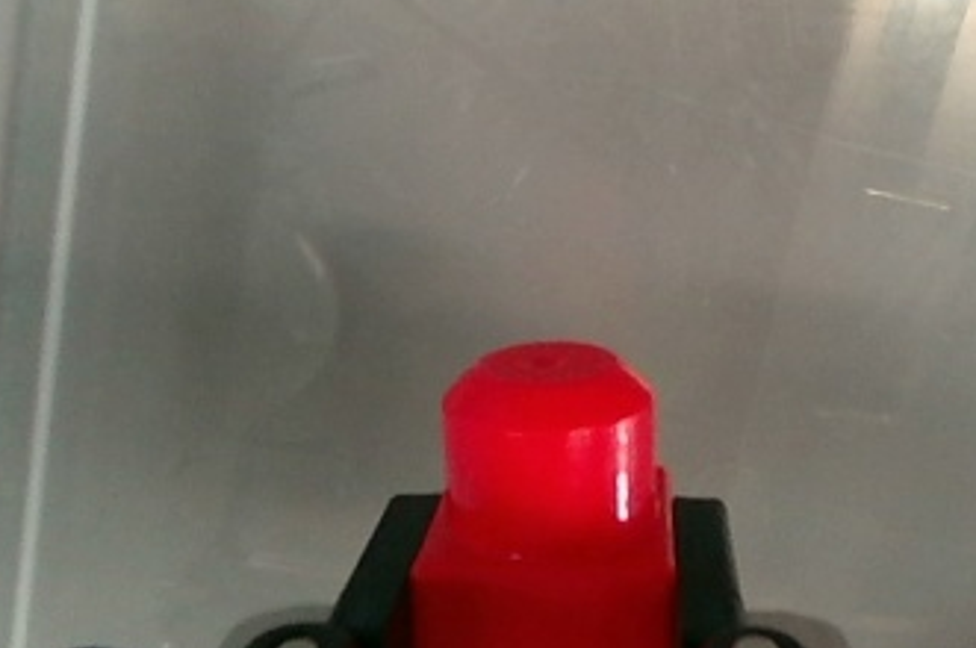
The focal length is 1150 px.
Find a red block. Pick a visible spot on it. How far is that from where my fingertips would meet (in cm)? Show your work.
Where the fingertips would meet: at (553, 609), depth ≈ 16.4 cm
Red block: at (546, 561), depth ≈ 13.6 cm
Ahead = object depth - fingertip depth = 13.6 - 16.4 = -2.8 cm
Right of the fingertips ≈ 0.1 cm
Down from the fingertips ≈ -1.7 cm
Distance = √(ahead² + right² + down²) = √((-2.8)² + 0.1² + (-1.7)²) = 3.3 cm
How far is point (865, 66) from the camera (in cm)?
20.8
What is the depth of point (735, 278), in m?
0.22
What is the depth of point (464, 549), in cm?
13.9
